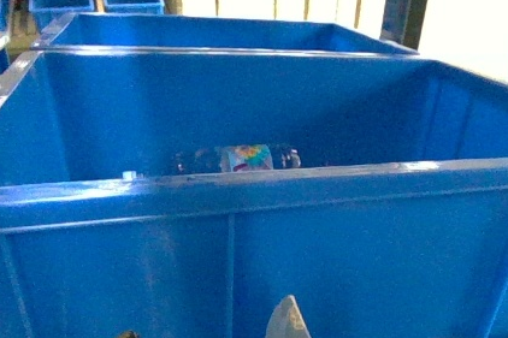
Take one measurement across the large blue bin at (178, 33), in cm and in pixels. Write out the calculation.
Real size ≈ 48.3 cm
Edges: (42, 31), (369, 36)
Size in pixels = √((369 - 42)² + (36 - 31)²) = 327 px
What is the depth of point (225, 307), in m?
0.269
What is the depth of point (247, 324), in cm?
28.2
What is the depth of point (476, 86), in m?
0.551
